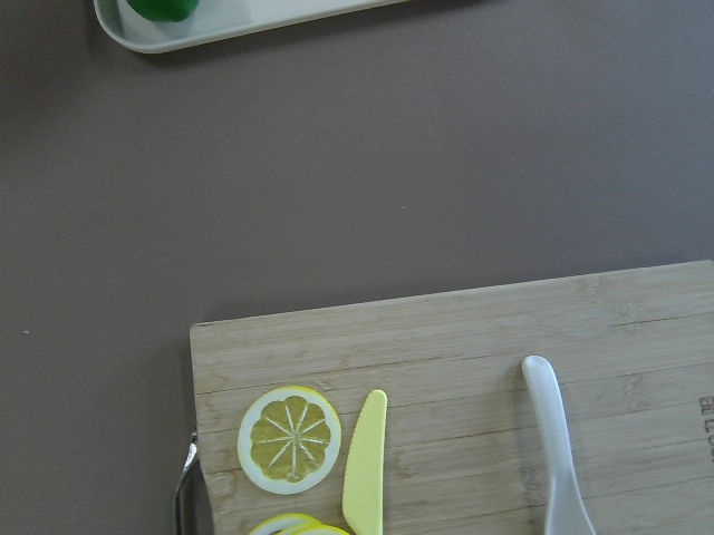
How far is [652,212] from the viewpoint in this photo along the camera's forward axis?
13.46 inches

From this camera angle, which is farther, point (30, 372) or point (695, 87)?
point (695, 87)

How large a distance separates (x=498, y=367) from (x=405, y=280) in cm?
7.6

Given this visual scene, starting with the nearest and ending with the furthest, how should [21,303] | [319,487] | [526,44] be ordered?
[319,487] < [21,303] < [526,44]

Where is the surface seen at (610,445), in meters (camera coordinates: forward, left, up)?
(0.303, -0.148, -0.102)

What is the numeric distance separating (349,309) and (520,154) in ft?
0.505

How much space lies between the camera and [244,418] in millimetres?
289

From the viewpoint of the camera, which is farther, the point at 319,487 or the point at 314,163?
the point at 314,163

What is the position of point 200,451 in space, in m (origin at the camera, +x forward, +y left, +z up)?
(0.289, 0.088, -0.101)

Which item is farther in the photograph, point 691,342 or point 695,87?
point 695,87

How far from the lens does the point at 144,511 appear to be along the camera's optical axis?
29.9cm

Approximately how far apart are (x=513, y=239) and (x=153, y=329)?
231mm

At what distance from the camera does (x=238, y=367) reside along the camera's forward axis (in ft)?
0.970

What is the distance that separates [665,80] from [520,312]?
0.198m

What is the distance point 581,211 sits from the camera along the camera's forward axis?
33.9 centimetres

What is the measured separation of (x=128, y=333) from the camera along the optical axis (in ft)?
1.022

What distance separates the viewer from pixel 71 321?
0.310 m

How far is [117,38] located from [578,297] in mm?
326

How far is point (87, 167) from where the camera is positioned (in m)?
0.323

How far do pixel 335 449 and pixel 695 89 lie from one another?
13.34 inches

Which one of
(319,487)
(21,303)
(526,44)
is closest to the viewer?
(319,487)

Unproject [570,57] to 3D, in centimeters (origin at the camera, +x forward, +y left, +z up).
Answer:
(35.3, -14.5, 14.5)

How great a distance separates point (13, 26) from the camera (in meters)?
0.332
